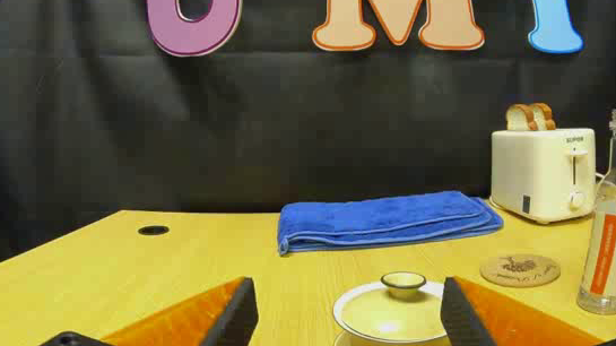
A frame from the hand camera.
(1) Does the spot at (463, 93) or the spot at (588, 162) sit farther from the camera?
a: the spot at (463, 93)
b: the spot at (588, 162)
Solution: a
(2) how far away is the spot at (417, 105) from the camera in this shot
a: 657 millimetres
b: 307 millimetres
Solution: a
(3) I need to know: is the spot at (612, 222) over 400 millimetres from the camera?
a: No
b: Yes
Solution: a
(4) What's the length of the vector from the spot at (588, 162) to the spot at (298, 62)?
a: 280 millimetres
b: 541 millimetres
Solution: b
(5) What's the distance from my viewpoint to the spot at (298, 62)?
a: 1349 millimetres
b: 652 millimetres
Solution: b
